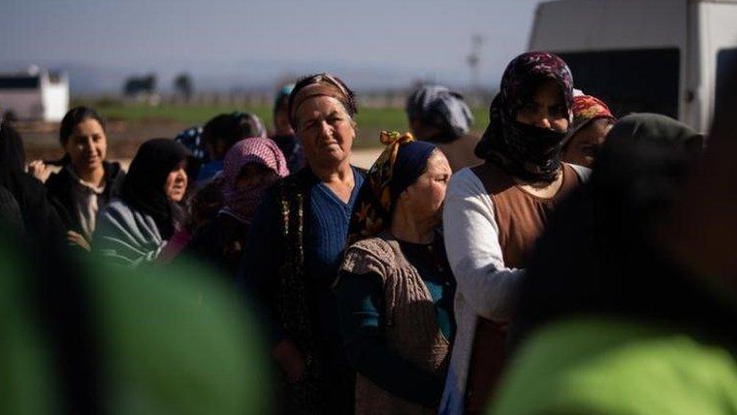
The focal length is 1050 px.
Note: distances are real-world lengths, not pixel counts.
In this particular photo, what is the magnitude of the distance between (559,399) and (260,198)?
338 cm

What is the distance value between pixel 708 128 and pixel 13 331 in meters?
0.81

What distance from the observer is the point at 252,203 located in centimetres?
458

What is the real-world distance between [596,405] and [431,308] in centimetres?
237

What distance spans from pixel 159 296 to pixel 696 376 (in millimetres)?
575

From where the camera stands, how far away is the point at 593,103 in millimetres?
4226

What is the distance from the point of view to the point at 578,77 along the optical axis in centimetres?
888

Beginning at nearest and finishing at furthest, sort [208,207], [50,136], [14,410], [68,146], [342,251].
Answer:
[14,410]
[342,251]
[208,207]
[68,146]
[50,136]

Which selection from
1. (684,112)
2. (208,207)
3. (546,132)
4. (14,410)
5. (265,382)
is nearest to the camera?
(14,410)

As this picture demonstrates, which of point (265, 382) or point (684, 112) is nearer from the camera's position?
point (265, 382)

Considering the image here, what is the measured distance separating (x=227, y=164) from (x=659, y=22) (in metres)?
4.70

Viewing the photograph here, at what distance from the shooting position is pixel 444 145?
6.11m

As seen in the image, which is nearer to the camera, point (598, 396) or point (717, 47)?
point (598, 396)

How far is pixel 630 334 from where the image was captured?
1184 millimetres

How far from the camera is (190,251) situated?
434 centimetres

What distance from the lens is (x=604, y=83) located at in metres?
8.61

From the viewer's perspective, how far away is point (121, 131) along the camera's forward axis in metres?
44.4

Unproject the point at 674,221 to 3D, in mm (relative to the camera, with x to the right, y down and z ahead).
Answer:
(356, 16, 1232)

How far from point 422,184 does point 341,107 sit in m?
0.96

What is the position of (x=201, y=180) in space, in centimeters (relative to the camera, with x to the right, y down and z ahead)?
(-92, -15, 578)

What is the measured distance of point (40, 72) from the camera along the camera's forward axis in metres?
54.8

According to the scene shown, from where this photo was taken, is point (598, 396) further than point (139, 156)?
No

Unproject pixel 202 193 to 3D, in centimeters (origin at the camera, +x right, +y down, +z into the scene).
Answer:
(-77, -7, 487)
